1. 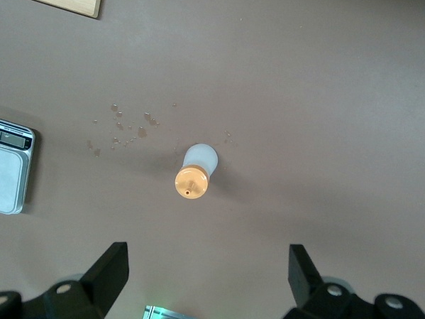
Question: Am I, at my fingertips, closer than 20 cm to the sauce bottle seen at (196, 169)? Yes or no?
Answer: No

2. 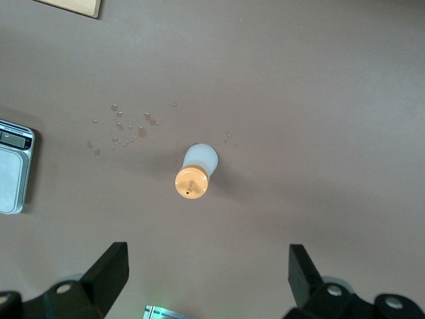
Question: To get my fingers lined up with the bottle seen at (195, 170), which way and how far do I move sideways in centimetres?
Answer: Left by 4.0 cm

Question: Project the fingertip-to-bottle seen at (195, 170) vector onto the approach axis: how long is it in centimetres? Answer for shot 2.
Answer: 27.5 cm

